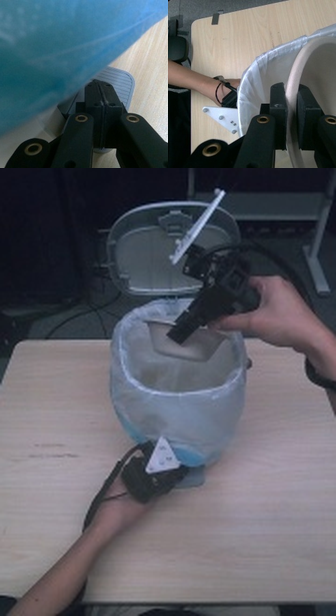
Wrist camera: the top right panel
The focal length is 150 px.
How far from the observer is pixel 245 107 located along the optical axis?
17.2 centimetres

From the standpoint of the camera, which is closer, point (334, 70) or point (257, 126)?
point (257, 126)

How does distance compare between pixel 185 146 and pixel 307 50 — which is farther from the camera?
pixel 185 146

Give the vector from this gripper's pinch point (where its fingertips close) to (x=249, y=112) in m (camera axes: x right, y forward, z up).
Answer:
(-0.026, 0.063, -0.026)

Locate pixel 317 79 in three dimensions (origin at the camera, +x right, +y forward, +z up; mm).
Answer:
(78, 173, 5)

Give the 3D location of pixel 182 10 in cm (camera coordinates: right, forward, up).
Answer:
(-63.5, 149.7, 68.3)

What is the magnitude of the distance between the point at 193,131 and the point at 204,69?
0.178m

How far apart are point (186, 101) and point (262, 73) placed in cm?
43.9

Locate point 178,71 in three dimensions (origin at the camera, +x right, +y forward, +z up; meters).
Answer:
(-0.172, 0.389, 0.031)

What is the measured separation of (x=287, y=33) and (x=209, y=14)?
1.161m

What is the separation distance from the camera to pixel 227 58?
47.6 centimetres

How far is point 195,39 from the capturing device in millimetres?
524

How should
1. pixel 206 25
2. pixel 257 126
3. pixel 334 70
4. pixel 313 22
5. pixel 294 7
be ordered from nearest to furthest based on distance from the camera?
pixel 257 126, pixel 334 70, pixel 313 22, pixel 294 7, pixel 206 25

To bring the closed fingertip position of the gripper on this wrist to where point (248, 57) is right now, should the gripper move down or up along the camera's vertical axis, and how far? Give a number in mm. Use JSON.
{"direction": "up", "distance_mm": 87}

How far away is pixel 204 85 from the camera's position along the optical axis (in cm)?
37.2

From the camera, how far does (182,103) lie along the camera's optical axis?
1.780 feet

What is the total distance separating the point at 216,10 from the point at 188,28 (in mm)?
294

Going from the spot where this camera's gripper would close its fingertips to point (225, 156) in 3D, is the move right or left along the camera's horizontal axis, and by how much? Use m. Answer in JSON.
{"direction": "left", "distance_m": 0.033}

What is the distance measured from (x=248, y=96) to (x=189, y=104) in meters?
0.428

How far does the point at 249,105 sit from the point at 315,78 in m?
0.084

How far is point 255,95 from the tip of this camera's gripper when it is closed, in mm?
80

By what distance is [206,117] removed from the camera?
0.437m

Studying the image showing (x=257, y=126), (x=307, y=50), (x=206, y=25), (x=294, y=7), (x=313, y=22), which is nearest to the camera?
(x=257, y=126)

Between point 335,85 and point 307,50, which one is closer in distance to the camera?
point 307,50

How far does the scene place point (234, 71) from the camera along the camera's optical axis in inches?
18.05

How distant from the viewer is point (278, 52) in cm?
18.0

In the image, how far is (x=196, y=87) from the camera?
0.378 m
